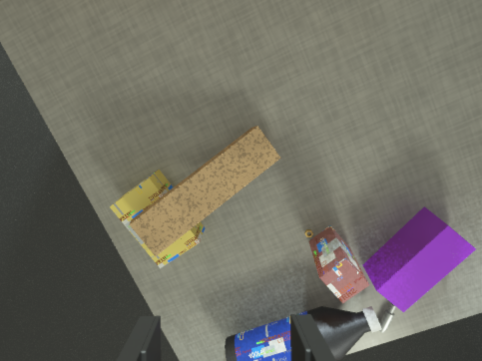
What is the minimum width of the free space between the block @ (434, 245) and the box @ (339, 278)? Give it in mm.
approx. 31 mm
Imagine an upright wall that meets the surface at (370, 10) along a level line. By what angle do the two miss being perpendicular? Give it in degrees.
approx. 0 deg
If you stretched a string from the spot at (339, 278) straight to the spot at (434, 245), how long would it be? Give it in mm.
approx. 119 mm
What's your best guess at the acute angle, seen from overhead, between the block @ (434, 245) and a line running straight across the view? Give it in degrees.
approx. 50 deg
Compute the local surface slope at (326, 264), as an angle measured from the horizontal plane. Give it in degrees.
approx. 90 deg
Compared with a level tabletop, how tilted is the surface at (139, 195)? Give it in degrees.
approx. 0 deg
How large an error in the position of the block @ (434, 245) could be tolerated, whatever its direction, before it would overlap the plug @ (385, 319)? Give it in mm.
approx. 17 mm
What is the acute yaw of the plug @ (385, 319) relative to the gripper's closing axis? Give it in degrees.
approx. 72 deg
